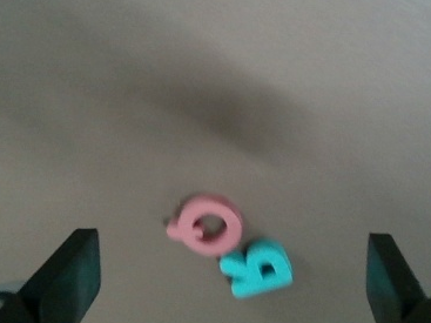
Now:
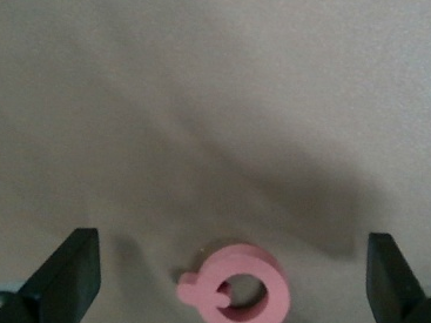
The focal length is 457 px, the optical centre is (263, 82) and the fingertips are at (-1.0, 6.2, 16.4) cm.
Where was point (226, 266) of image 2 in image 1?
[196, 210]
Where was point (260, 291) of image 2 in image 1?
[222, 222]
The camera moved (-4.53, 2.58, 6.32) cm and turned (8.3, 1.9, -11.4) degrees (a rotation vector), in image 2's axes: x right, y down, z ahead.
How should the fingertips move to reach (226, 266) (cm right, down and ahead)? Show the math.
Same point in image 1: (196, 210)
Lens distortion: small
Corrected for the turn = (196, 210) rotated by (-8.3, -1.9, 11.4) degrees = (144, 267)
Disparity in x = 144 - 226 = -82 px
Pixels from centre = 144 - 263 = -119 px
Depth = (focal length * move right - pixels from centre * move ahead) / disparity = (457 * (-4.53) - (-119) * 6.32) / (-82) = (-2070.21 - (-752.08)) / (-82) = -1318.13 / (-82) = 16.1 cm
Right of the camera = (x - centre x) * depth / focal length = (226 - 263) * 16.1 / 457 = -1.3 cm
Down from the camera = (y - centre y) * depth / focal length = (266 - 82) * 16.1 / 457 = 6.5 cm
From the fingertips = (right, down, depth) - fingertips = (-1.3, 6.5, 16.1) - (-1.0, 6.2, 16.4) = (-0.3, 0.3, -0.3) cm
Between the fingers? yes
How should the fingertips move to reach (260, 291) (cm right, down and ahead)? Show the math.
Same point in image 1: (222, 222)
Lens distortion: small
Corrected for the turn = (222, 222) rotated by (-8.3, -1.9, 11.4) degrees = (169, 285)
Disparity in x = 169 - 260 = -91 px
Pixels from centre = 169 - 263 = -94 px
Depth = (focal length * move right - pixels from centre * move ahead) / disparity = (457 * (-4.53) - (-94) * 6.32) / (-91) = (-2070.21 - (-594.08)) / (-91) = -1476.13 / (-91) = 16.2 cm
Right of the camera = (x - centre x) * depth / focal length = (260 - 263) * 16.2 / 457 = -0.1 cm
Down from the camera = (y - centre y) * depth / focal length = (291 - 82) * 16.2 / 457 = 7.4 cm
From the fingertips = (right, down, depth) - fingertips = (-0.1, 7.4, 16.2) - (-1.0, 6.2, 16.4) = (0.9, 1.2, -0.2) cm
Between the fingers? maybe
